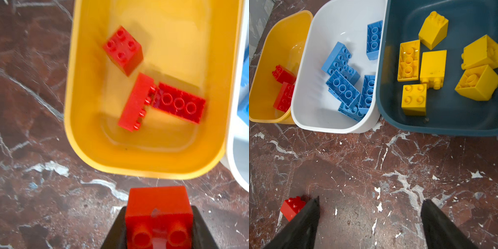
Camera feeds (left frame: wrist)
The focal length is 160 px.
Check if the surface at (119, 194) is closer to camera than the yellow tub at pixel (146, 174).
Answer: no
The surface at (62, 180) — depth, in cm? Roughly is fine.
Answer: 24 cm
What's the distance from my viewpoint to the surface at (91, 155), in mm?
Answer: 174 mm
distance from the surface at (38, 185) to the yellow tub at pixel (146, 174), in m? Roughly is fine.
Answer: 0.16 m
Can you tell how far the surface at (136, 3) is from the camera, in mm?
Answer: 220 mm
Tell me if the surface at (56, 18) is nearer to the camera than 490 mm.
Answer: yes
